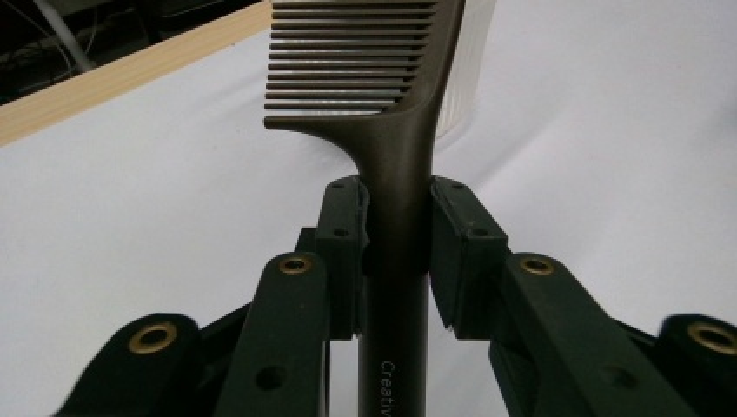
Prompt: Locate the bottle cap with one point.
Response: Not in this picture

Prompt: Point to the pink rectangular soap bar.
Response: Not in the image

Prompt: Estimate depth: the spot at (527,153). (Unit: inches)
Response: 9.5 inches

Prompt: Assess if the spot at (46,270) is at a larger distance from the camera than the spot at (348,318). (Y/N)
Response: Y

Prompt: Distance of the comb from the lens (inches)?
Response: 3.9 inches

